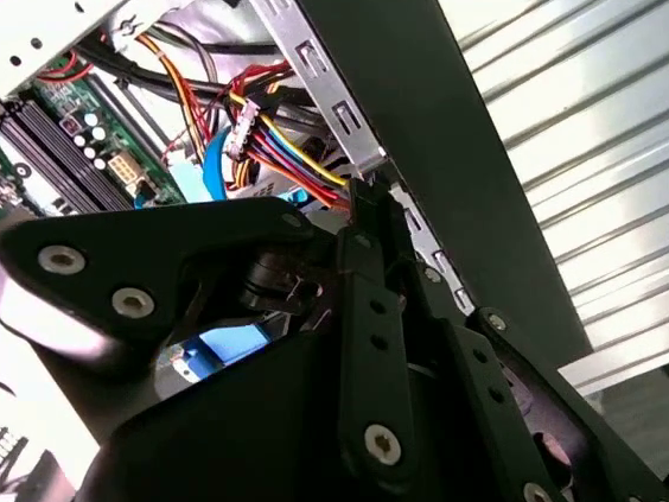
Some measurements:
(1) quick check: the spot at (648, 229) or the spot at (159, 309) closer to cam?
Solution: The spot at (159, 309)
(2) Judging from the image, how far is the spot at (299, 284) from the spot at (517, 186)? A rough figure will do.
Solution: Approximately 10 centimeters
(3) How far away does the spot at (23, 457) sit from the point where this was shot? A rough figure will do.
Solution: Approximately 39 centimeters
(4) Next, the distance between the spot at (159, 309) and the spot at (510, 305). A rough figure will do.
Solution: Approximately 16 centimeters
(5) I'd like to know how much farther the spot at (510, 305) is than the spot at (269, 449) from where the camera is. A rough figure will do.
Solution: Approximately 13 centimeters
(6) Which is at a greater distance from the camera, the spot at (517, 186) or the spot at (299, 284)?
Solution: The spot at (517, 186)
